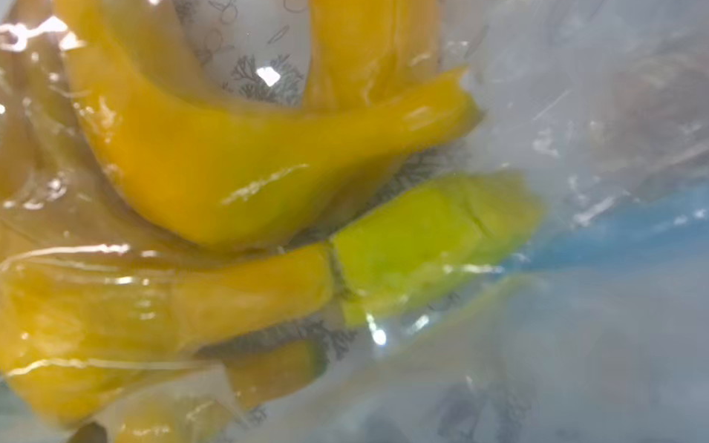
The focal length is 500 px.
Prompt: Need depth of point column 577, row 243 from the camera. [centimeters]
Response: The estimated depth of point column 577, row 243 from the camera is 12.6 cm.

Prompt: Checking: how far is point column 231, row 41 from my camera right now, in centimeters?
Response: The range from the camera to point column 231, row 41 is 12.9 cm.

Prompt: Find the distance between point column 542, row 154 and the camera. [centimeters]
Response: The camera is separated from point column 542, row 154 by 12.7 cm.

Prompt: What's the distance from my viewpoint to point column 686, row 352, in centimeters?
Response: Point column 686, row 352 lies at roughly 12.3 cm from the camera.

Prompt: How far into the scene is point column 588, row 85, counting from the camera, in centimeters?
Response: Along the camera's viewing axis, point column 588, row 85 is 12.5 cm out.

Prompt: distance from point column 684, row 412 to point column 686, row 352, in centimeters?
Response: distance from point column 684, row 412 to point column 686, row 352 is roughly 1.1 cm

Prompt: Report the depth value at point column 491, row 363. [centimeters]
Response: Point column 491, row 363 appears at a camera distance of 13.1 cm.

